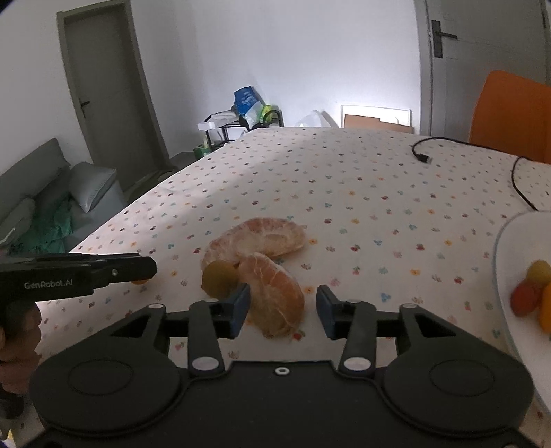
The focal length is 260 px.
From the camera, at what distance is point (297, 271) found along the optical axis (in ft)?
0.647

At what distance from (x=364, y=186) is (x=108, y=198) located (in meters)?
1.523

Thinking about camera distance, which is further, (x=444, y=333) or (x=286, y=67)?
(x=286, y=67)

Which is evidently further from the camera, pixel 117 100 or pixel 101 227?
pixel 117 100

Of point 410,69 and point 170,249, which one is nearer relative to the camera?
point 170,249

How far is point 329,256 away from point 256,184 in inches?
6.29

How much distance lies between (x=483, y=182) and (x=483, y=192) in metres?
0.031

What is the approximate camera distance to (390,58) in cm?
120.4

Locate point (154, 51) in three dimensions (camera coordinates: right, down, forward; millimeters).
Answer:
(-1215, -1712, 1936)

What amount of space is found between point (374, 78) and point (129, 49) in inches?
87.76

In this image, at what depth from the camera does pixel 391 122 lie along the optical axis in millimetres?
1403

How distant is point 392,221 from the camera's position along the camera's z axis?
224 millimetres

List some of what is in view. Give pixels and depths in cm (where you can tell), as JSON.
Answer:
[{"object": "round yellowish-brown fruit", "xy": [219, 278], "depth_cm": 17.8}, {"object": "white plate", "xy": [507, 262]}, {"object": "black cable", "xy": [513, 175]}]

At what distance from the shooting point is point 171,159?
2.616 m

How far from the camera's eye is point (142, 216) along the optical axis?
0.314 metres

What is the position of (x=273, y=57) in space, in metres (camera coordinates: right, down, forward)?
(-0.021, -1.196, 1.585)

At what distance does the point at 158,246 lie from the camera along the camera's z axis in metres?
0.255

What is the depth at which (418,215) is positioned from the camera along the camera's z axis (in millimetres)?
224
